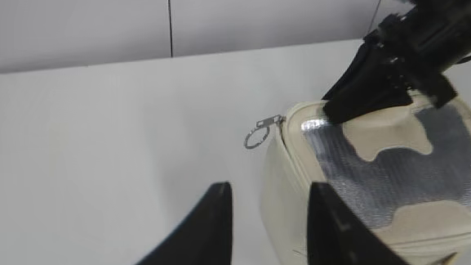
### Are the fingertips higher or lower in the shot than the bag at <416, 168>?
Lower

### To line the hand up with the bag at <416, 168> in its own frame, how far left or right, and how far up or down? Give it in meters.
Right by 0.121m, then down by 0.090m

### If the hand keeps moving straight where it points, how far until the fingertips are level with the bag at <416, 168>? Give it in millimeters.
Approx. 184mm

